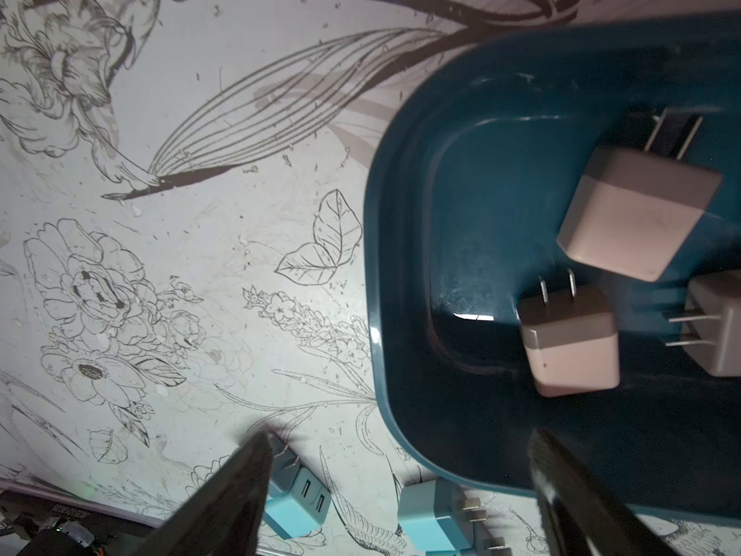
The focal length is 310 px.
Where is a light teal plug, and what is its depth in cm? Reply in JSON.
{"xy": [295, 510], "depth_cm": 24.3}
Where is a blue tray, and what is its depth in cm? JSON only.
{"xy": [721, 450], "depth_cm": 15.1}
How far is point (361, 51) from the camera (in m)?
0.14
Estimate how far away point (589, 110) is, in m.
0.14
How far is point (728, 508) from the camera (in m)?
0.13
